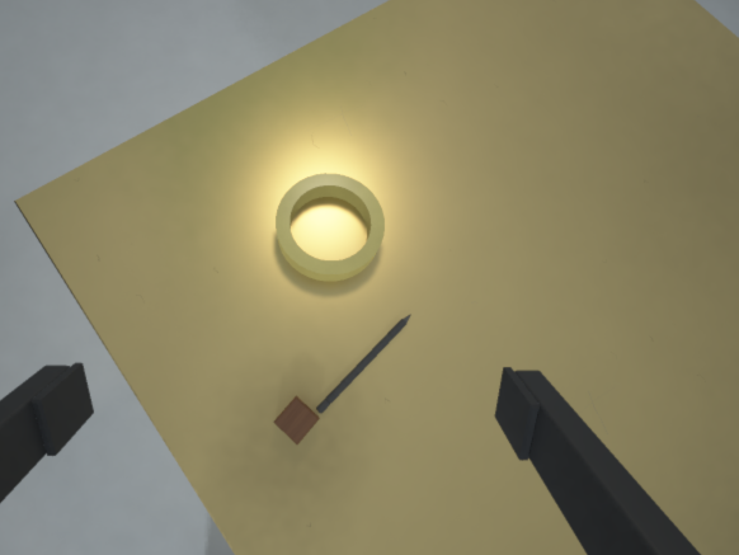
Q1. Am I right that the pen at <362, 365> is closer to the camera than the spot at <558, 456>, or not?
A1. No

Q2. Distance between the pen at <362, 365> and the spot at <272, 348> please
A2. About 8.2 cm

Q3. How much distance separates the camera from the cube at <296, 419>?
A3. About 30.6 cm

Q4. How far does the camera sit from the spot at <648, 488>?
A4. About 36.6 cm

Q5. Report the depth value at the spot at <399, 443>.
A5. About 34.0 cm

